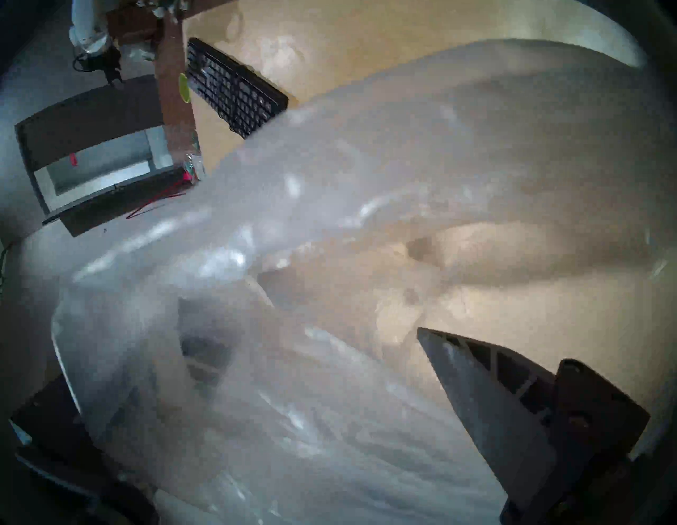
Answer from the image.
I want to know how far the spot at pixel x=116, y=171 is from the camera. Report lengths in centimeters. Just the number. 477.9
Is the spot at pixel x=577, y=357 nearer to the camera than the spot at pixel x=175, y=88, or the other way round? spot at pixel x=577, y=357
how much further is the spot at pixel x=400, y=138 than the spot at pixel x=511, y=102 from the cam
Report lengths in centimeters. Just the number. 10.2
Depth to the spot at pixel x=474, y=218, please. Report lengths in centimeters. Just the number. 30.2
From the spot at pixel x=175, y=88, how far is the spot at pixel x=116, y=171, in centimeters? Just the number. 347.2
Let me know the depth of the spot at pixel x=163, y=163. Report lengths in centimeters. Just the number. 444.7
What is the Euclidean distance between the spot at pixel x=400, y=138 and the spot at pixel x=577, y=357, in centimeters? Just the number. 36.3
